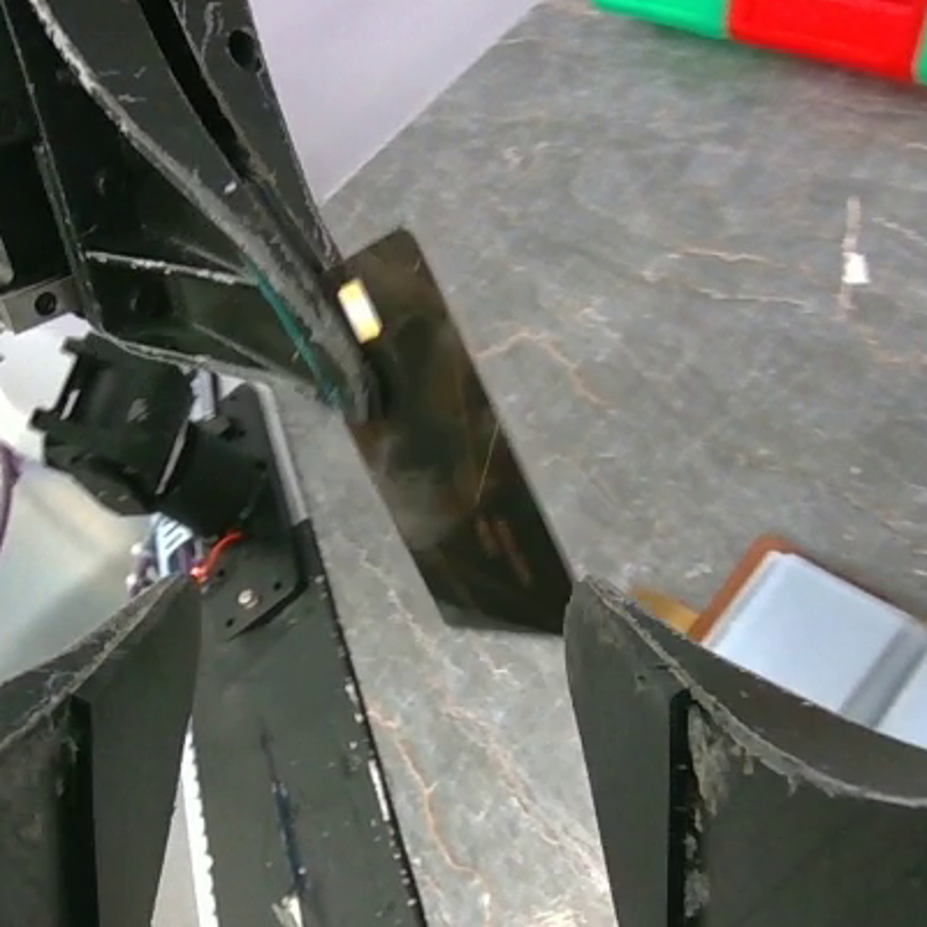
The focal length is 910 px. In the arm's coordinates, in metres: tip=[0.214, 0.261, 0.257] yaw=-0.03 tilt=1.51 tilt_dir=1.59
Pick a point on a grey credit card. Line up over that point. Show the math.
Grey credit card: at (434, 448)
Where the gripper would land: (797, 864)
Error right in the image ≈ 0.001 m
Error up in the image ≈ 0.041 m
Image right, in the arm's axes = (cos(yaw), sin(yaw)) = (cos(-0.03), sin(-0.03)) = (1.000, -0.030)
Image up, in the arm's axes = (-sin(yaw), cos(yaw)) = (0.030, 1.000)
Move = error right × image right + error up × image up = 0.001 × (1.000, -0.030) + 0.041 × (0.030, 1.000) = (0.002, 0.041) m
New position = tip + move = (0.214, 0.261) + (0.002, 0.041) = (0.216, 0.302) m
Length of the move = √(0.002² + 0.041²) = 0.041 m
Lined up already (within 0.02 m)? 0.041 ≥ 0.02, so no
